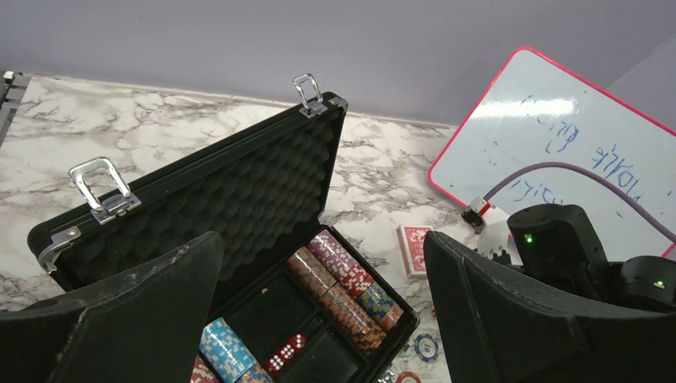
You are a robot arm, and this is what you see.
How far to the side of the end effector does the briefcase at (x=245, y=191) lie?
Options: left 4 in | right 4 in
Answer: left 4 in
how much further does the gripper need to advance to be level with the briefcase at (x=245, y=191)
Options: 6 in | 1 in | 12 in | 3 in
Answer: 6 in
